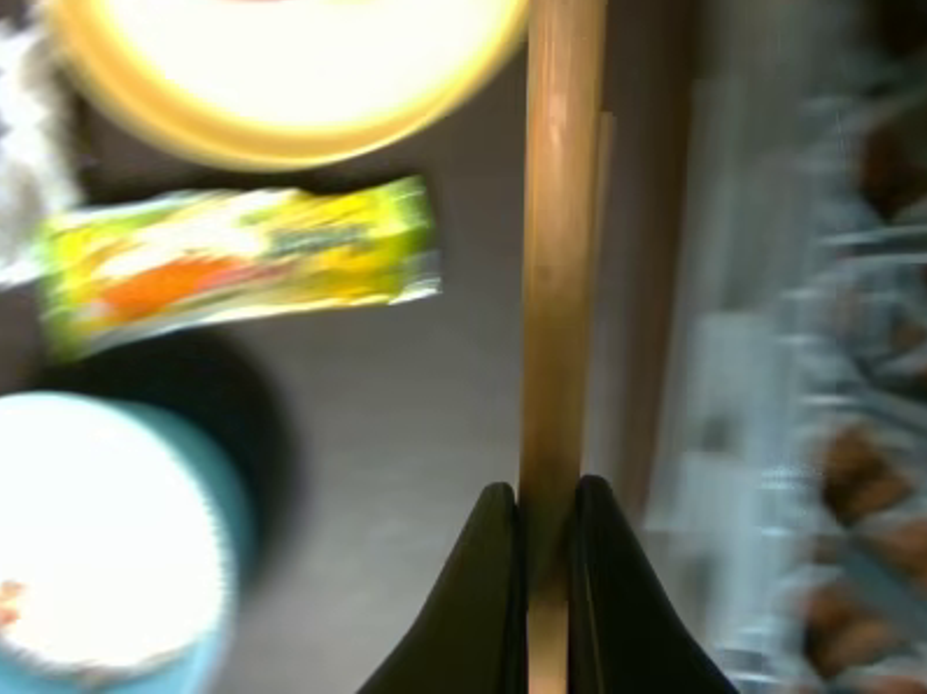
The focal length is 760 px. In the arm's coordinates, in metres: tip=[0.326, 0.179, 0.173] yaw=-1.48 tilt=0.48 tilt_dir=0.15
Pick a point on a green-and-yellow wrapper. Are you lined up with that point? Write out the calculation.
Green-and-yellow wrapper: pixel (178, 261)
Where the gripper would land: (529, 549)
Error right in the image: about -0.132 m
Error up in the image: about 0.045 m
Image right, in the arm's axes = (cos(yaw), sin(yaw)) = (cos(-1.48), sin(-1.48)) = (0.091, -0.996)
Image up, in the arm's axes = (-sin(yaw), cos(yaw)) = (0.996, 0.091)
Move = error right * image right + error up * image up = -0.132 * (0.091, -0.996) + 0.045 * (0.996, 0.091) = (0.033, 0.136) m
New position = tip + move = (0.326, 0.179) + (0.033, 0.136) = (0.359, 0.315) m
Length of the move = sqrt(0.033^2 + 0.136^2) = 0.140 m
Lined up (within 0.02 m)? 0.140 >= 0.02, so no
